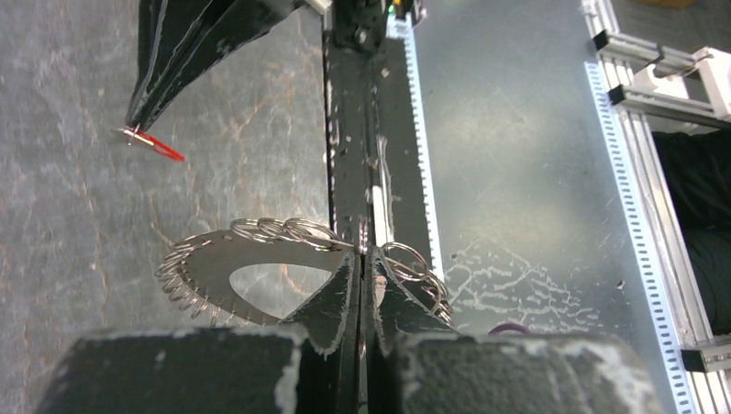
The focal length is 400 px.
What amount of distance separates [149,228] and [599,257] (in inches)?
22.13

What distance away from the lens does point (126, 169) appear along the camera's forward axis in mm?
369

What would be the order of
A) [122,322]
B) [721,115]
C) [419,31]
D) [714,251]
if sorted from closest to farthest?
[122,322]
[419,31]
[714,251]
[721,115]

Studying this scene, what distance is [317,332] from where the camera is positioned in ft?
0.246

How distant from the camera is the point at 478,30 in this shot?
0.605m

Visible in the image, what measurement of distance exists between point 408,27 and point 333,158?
24.2 centimetres

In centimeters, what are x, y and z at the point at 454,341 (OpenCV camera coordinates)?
(0.8, 1.1, 3.3)

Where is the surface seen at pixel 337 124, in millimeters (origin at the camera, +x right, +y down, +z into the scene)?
(-32, -97, 466)

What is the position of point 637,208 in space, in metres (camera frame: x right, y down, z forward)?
(0.428, 0.003, 0.614)

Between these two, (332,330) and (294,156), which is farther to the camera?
(294,156)

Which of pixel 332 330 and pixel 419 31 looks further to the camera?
pixel 419 31

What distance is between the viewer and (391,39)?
20.99 inches

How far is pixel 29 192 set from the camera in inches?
13.25

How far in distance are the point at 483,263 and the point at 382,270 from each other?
1.278 ft

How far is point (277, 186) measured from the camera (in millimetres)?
417

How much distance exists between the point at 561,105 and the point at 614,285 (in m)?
0.285

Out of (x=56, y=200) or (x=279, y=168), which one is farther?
(x=279, y=168)

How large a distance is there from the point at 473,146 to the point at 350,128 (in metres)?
0.173

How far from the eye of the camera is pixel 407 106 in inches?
20.02

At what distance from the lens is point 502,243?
496 mm

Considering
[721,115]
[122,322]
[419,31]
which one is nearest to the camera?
[122,322]

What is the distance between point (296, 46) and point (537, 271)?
1.351 feet

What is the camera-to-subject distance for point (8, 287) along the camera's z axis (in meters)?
0.313
